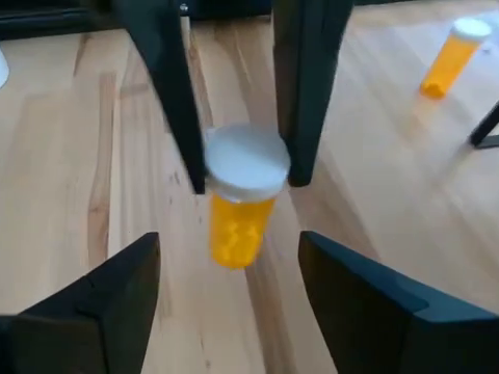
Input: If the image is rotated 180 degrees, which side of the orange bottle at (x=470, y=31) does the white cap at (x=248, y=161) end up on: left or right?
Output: Right
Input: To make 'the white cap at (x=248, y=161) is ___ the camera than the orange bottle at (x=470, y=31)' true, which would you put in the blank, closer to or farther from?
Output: Closer to
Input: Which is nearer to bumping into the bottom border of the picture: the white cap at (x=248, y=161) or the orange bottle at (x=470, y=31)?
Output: The white cap
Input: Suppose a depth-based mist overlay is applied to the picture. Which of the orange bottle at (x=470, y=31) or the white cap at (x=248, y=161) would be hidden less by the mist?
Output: The white cap
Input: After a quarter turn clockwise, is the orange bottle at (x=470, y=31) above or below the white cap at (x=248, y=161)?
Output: Below
